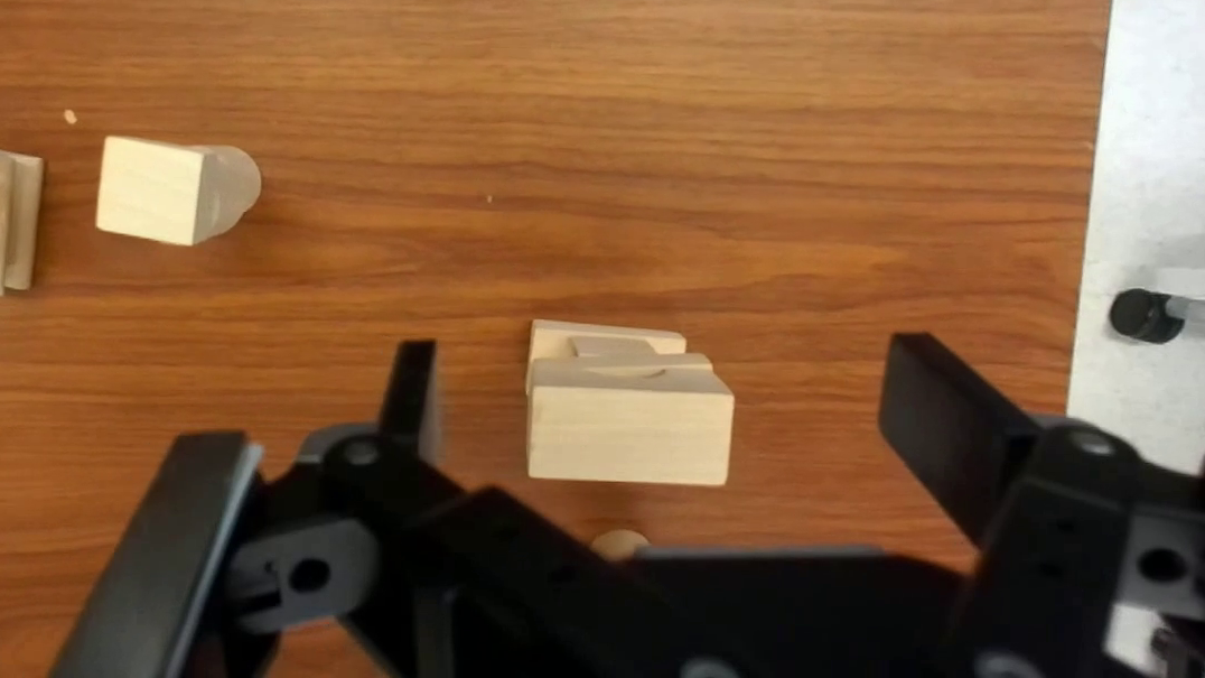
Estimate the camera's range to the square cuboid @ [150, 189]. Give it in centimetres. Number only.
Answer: 25.9
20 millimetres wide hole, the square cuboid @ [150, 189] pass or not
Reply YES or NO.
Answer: NO
